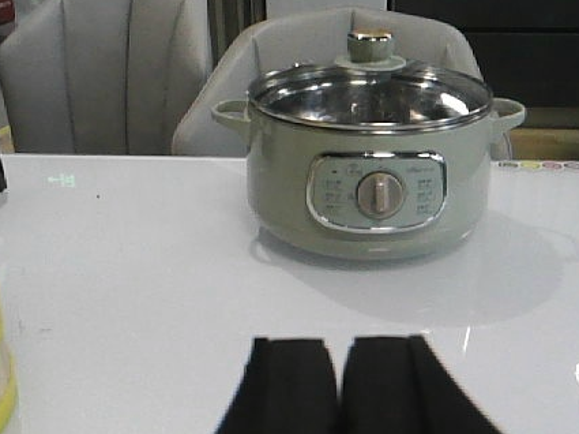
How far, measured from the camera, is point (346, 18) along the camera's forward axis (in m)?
1.05

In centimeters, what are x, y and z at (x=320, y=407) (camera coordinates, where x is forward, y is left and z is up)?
(9.8, -0.5, -2.8)

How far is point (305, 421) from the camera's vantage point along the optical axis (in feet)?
0.31

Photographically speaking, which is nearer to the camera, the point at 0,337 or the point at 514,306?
the point at 0,337

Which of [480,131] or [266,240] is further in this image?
[266,240]

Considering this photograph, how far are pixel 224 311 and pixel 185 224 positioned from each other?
0.577 feet

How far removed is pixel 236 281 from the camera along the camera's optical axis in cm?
60.2

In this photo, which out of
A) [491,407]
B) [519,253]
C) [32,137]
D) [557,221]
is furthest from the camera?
[32,137]

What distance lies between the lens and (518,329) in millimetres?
525

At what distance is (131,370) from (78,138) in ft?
3.91

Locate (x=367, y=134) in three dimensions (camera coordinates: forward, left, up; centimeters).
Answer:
(54.8, -6.4, 6.8)

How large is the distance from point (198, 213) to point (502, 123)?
0.33 m

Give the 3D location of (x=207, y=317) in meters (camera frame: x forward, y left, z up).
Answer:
(0.554, 0.066, -0.082)

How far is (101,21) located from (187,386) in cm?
128.7

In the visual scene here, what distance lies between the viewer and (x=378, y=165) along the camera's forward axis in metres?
0.55

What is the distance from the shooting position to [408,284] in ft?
1.94

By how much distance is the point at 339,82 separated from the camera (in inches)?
24.62

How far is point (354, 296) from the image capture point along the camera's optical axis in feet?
1.89

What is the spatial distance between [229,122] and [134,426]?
30.3cm

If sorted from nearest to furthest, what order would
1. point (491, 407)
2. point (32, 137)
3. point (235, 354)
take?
1. point (491, 407)
2. point (235, 354)
3. point (32, 137)

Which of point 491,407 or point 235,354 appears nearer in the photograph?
point 491,407

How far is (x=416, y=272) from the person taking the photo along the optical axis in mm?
612

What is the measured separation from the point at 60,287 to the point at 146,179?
9.83 inches
